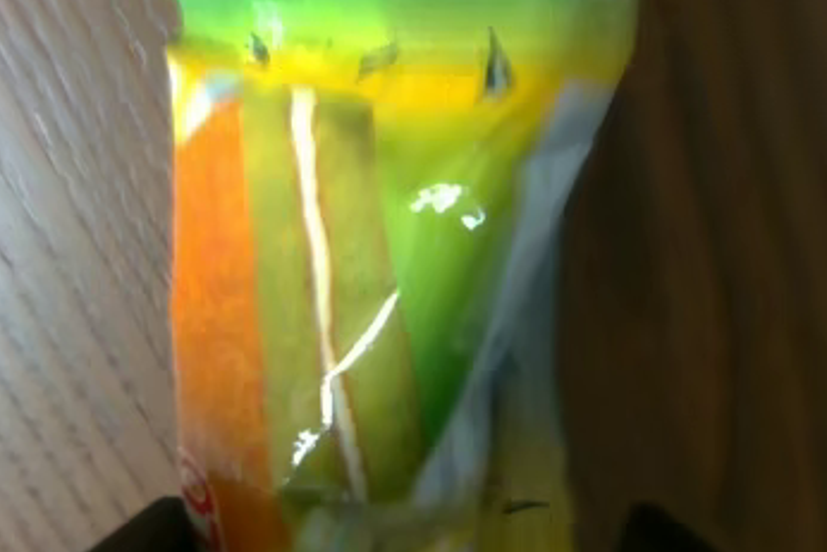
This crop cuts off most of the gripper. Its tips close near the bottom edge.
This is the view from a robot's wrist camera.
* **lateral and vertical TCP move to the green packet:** left 0.0 cm; up 5.6 cm
